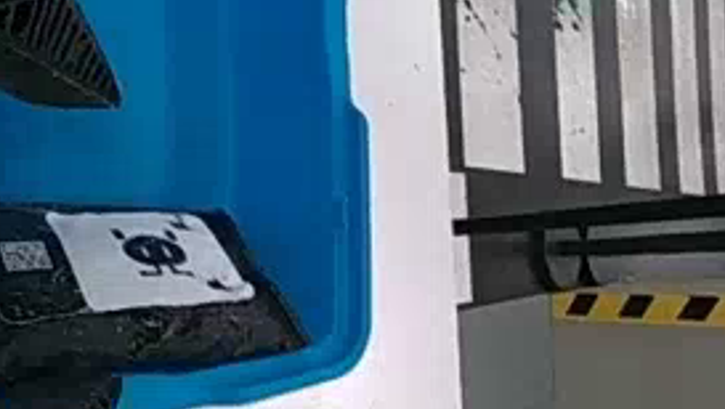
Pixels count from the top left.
Input: How far does the spot at pixel column 638, row 3 lie from the point of view of this shot? Round it.
Output: 3.1 metres
Input: Find the distance between the spot at pixel column 511, row 142 and the camera. Round it.
Output: 2.1 metres
Input: When you look at this photo, can you tell me which of the two, the spot at pixel column 622, row 171 or the spot at pixel column 211, row 123, is positioned farther away from the camera that took it?
Output: The spot at pixel column 622, row 171
Input: Compared with the spot at pixel column 551, row 250, is the spot at pixel column 713, row 261 farther from the camera? Yes or no?
Output: Yes
Input: how far away is the spot at pixel column 604, row 171 from the camera in this shot
Round it.
Output: 2.6 metres
Input: Report the point-to-point distance between the spot at pixel column 622, row 171 and the spot at pixel column 638, row 3. Round it.
Output: 0.9 metres
